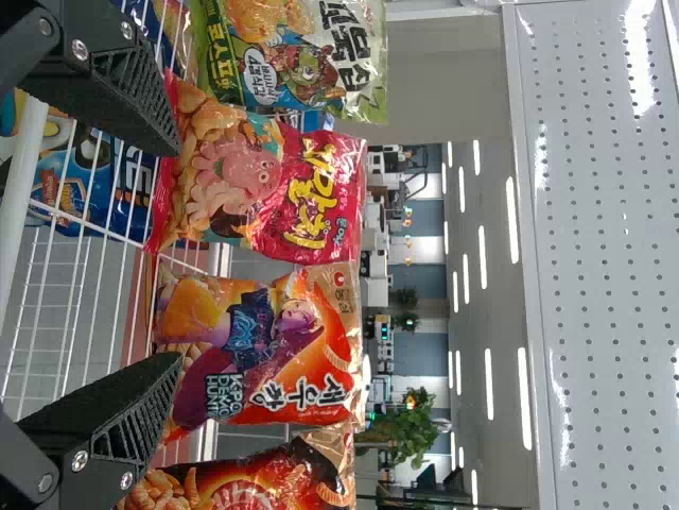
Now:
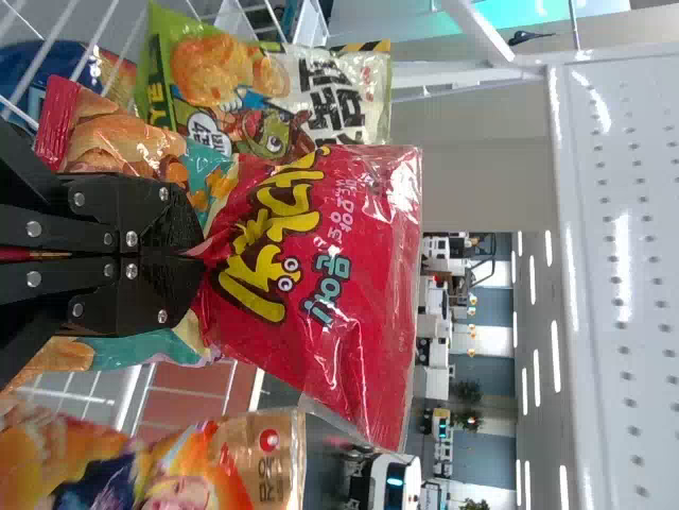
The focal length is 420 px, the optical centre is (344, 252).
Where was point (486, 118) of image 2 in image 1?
[426, 32]
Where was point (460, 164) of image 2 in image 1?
[402, 78]
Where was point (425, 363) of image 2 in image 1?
[366, 275]
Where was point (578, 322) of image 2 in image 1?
[524, 191]
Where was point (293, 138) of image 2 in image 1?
[321, 68]
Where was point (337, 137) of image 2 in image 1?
[353, 67]
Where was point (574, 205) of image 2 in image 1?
[521, 115]
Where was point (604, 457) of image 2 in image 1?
[538, 266]
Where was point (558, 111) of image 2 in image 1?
[510, 44]
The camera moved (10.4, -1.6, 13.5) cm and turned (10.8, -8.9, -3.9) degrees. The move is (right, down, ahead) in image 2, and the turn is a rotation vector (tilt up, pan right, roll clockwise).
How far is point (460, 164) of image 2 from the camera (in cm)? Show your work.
In image 1: (402, 78)
Lens distortion: small
Corrected for the turn = (402, 78) rotated by (-10.8, 8.9, 3.9) degrees = (474, 167)
Shift in x = 474 - 460 = 14 px
Pixels from centre = 474 - 344 = 130 px
Depth = (focal length * move right - pixels from centre * move ahead) / shift = (420 * 10.4 - 130 * 13.5) / 14 = (4368 - 1755) / 14 = 2613 / 14 = 186.6 cm
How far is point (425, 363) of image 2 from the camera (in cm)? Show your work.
In image 1: (366, 275)
Lens distortion: small
Corrected for the turn = (366, 275) rotated by (-10.8, 8.9, 3.9) degrees = (430, 361)
Shift in x = 430 - 425 = 5 px, too small to triangulate
Estimated depth: about 819.9 cm
